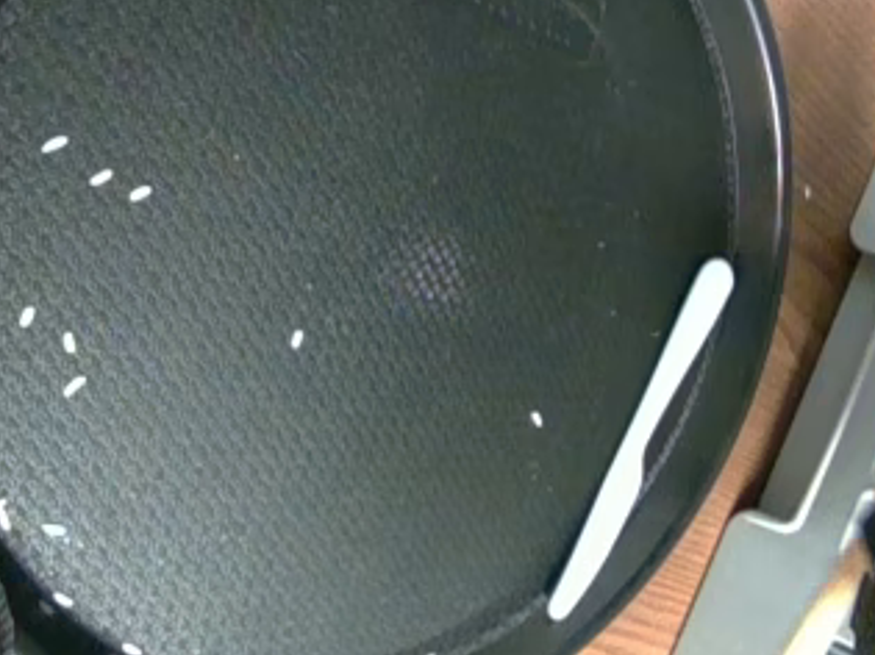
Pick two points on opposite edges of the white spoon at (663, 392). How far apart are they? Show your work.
Real size ~ 17.6 cm
Edges: (561, 617), (724, 258)
Size in the image = sqrt((724 - 561)**2 + (617 - 258)**2) = 394 px
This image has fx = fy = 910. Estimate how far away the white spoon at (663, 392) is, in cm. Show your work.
Distance from the camera = focal length * real size / size in the image = 910 * 17.6 / 394 = 40.6 cm
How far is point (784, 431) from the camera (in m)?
0.475
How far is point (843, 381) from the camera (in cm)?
44.8
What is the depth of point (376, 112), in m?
0.302
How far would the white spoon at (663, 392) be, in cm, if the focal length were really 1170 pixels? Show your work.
Distance from the camera = focal length * real size / size in the image = 1170 * 17.6 / 394 = 52.3 cm
